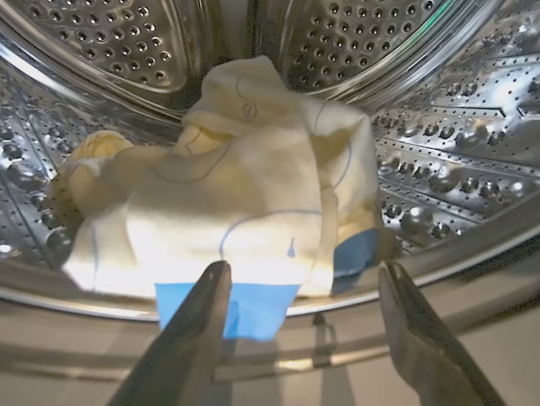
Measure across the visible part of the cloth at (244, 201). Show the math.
Actual size: about 14.7 cm
Edge pixels: (84, 289), (371, 132)
Size in pixels = sqrt((371 - 84)^2 + (289 - 132)^2) = 327 px
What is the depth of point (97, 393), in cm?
14.2
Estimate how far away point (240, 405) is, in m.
0.151
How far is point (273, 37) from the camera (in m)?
0.352
